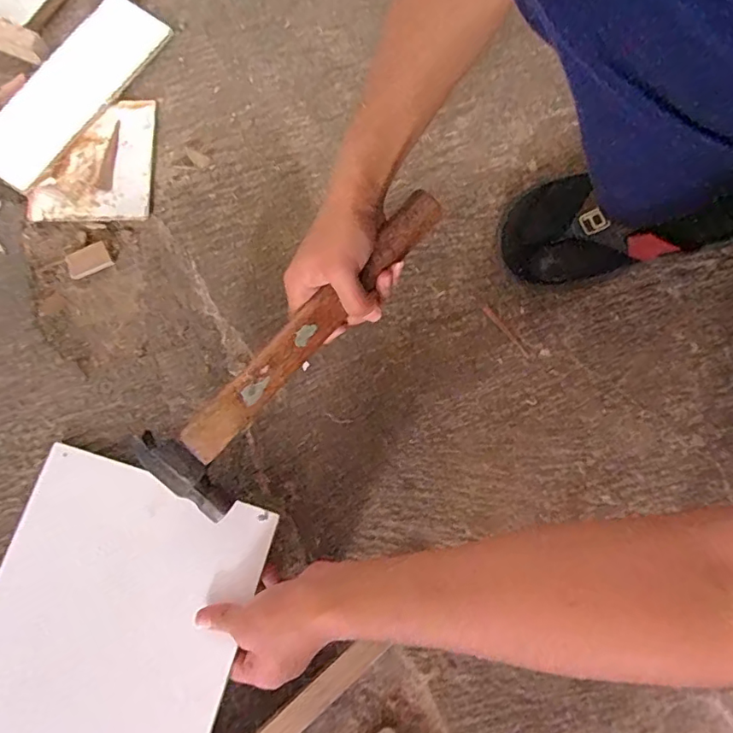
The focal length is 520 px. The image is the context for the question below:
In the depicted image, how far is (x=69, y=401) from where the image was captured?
19.01 inches

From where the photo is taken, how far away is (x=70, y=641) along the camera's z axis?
428 mm

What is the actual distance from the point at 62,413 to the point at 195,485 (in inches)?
7.19

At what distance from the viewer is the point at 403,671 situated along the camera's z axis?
0.443 meters

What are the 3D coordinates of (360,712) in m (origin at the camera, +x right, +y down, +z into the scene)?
(-0.005, 0.289, 0.432)

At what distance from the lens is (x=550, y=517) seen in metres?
0.464

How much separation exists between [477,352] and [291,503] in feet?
0.733

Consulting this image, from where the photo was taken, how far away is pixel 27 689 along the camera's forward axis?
41.6cm

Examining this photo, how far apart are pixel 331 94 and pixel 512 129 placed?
19.7 centimetres

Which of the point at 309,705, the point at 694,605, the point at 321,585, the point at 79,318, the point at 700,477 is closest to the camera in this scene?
the point at 694,605

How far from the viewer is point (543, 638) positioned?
27.3 centimetres

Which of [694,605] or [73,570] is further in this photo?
[73,570]

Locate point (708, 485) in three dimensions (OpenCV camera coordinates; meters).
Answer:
(0.303, 0.105, 0.458)

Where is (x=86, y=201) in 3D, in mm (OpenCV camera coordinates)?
(-285, -169, 527)

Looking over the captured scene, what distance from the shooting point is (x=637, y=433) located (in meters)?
0.475

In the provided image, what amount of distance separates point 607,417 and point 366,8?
1.669 feet

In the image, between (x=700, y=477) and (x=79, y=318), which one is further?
(x=79, y=318)

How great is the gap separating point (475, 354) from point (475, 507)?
14.1cm

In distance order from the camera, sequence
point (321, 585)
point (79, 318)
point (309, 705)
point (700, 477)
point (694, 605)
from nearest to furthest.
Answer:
point (694, 605), point (321, 585), point (309, 705), point (700, 477), point (79, 318)

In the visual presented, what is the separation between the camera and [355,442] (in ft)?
1.576

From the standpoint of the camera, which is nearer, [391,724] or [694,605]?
[694,605]

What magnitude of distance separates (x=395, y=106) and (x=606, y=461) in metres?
0.352

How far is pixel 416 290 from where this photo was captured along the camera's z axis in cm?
50.9
